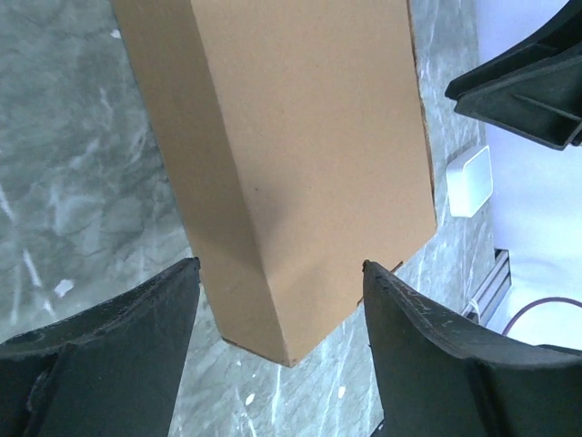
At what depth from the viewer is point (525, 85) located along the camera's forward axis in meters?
0.262

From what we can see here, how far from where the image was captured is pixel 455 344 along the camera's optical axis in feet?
0.237

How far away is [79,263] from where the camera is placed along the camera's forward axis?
0.181m

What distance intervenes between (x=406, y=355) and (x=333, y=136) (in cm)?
14.5

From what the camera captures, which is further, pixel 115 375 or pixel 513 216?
pixel 513 216

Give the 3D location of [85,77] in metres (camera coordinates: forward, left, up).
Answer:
(0.181, 0.095, 0.065)

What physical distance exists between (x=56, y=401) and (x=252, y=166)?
125mm

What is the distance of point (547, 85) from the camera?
0.845ft

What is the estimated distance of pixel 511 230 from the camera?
0.665 m

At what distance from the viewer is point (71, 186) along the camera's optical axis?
0.178 m

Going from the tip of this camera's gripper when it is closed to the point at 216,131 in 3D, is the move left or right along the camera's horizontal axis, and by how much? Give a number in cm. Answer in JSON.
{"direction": "left", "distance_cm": 2.7}

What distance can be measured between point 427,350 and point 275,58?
14.8cm

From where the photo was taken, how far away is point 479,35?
1.831ft

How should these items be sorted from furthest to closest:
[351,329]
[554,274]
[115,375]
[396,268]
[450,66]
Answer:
[554,274] → [450,66] → [351,329] → [396,268] → [115,375]

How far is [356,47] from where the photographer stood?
0.227m

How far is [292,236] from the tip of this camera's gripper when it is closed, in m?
0.045

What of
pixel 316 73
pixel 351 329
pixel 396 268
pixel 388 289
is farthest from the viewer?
pixel 351 329

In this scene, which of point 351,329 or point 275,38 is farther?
point 351,329

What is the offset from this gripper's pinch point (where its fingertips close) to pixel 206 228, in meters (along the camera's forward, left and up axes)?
(0.054, 0.039, 0.013)

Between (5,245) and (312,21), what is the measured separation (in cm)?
17.3

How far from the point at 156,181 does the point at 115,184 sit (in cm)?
2.1

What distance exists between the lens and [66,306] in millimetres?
178

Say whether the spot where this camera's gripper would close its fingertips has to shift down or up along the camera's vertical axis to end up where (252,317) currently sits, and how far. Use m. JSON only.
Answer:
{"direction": "down", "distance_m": 0.033}

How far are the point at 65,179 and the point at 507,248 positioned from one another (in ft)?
2.306

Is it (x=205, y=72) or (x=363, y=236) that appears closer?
(x=205, y=72)

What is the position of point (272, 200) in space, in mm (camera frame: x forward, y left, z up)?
(182, 8, 8)

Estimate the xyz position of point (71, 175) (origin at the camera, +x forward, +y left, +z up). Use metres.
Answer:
(0.178, 0.099, 0.020)
